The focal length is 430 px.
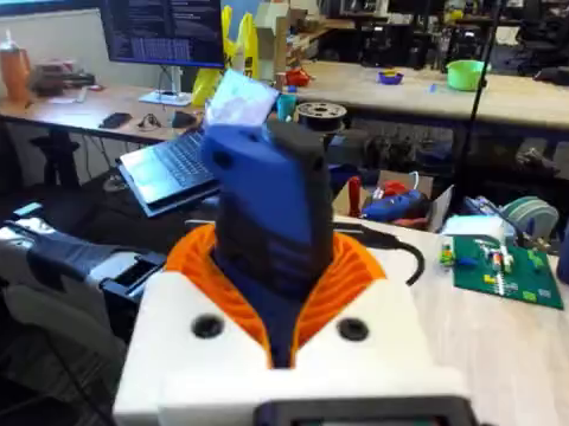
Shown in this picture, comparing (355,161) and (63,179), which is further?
(355,161)

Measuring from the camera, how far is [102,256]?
442 mm

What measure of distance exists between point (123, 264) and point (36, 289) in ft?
0.443

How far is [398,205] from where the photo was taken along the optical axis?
1.073 meters

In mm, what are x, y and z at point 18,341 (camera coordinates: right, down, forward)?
(-1138, 551, 1814)

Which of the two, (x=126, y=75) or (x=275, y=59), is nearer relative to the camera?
(x=275, y=59)

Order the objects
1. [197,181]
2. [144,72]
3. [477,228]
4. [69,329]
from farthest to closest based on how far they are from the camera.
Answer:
[144,72]
[197,181]
[477,228]
[69,329]

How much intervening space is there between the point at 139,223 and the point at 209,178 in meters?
1.713

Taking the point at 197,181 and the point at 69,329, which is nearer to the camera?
the point at 69,329

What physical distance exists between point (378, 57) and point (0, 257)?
282.3cm

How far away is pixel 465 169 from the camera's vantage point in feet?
7.845

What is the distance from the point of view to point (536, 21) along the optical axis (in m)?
6.302

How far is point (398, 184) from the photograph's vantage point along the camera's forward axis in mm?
1224

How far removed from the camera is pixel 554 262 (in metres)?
0.820

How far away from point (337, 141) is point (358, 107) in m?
0.690

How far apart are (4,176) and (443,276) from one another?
1906 mm

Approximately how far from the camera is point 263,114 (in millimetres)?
1048

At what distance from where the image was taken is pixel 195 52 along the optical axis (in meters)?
1.912

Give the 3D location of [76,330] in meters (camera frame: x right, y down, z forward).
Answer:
(-0.233, 0.132, 0.478)

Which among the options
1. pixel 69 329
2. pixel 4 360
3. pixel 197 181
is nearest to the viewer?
pixel 69 329

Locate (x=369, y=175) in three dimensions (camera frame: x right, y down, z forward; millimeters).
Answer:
(550, -245, 2850)

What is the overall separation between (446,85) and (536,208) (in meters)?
1.678

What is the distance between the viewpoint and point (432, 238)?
0.879 meters
